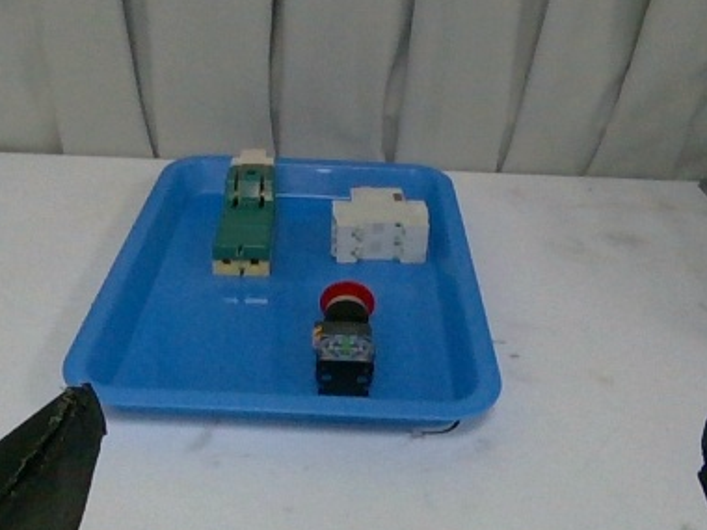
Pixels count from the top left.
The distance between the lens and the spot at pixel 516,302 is 57.5 centimetres.
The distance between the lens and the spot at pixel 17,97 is 69.8 centimetres.
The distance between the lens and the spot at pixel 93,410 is 9.9 centimetres.
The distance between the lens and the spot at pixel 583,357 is 52.1 centimetres.
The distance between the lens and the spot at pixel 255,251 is 56.5 centimetres.
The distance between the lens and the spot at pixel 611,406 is 48.3 centimetres.
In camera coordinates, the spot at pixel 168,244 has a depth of 60.6 centimetres.
